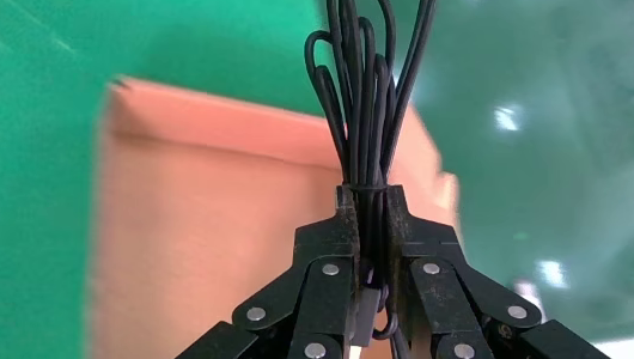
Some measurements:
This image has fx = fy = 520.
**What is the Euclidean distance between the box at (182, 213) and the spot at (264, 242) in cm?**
5.7 cm

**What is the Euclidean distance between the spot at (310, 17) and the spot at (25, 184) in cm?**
27.7 cm

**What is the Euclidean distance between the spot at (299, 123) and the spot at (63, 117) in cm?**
14.1 cm

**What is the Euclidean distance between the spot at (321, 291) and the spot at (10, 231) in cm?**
22.5 cm

